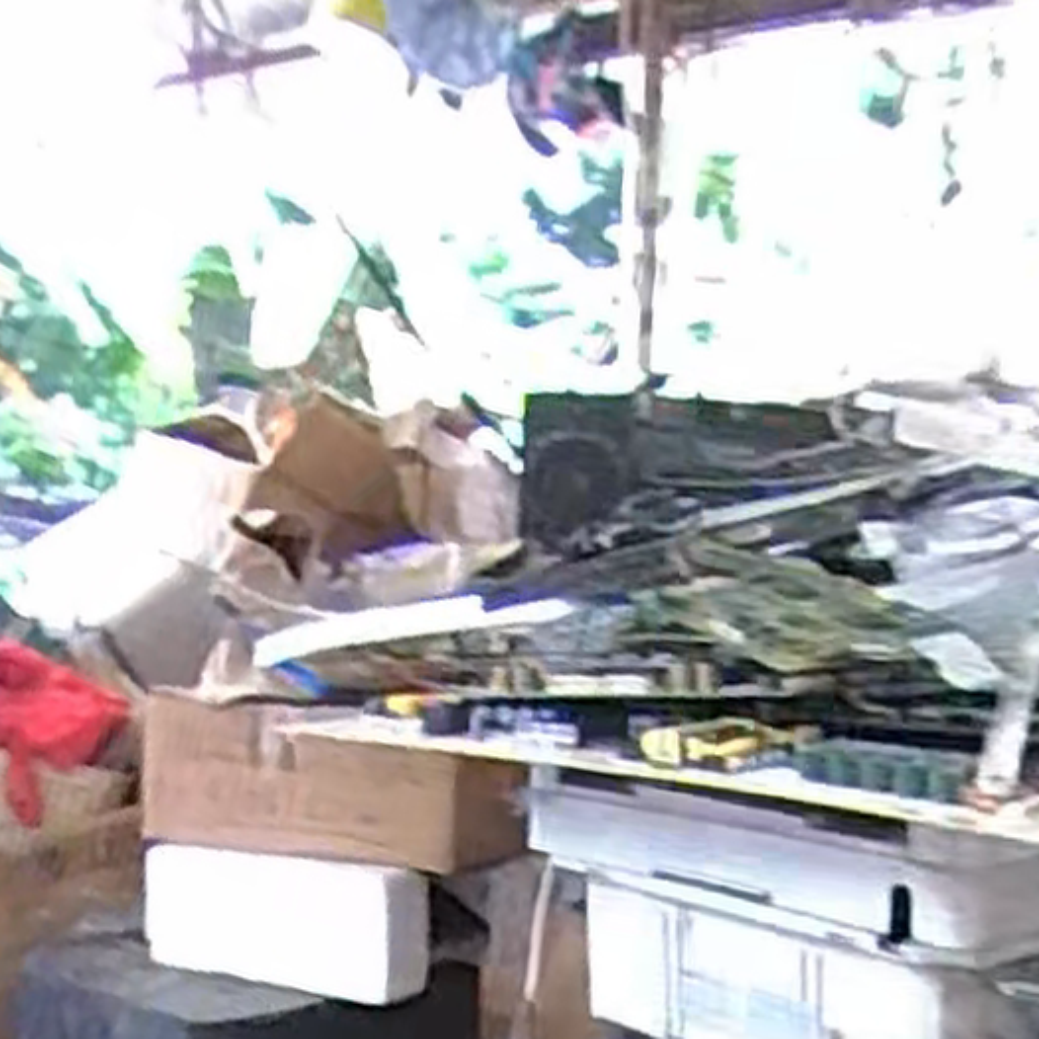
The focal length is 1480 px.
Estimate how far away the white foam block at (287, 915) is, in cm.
118.8
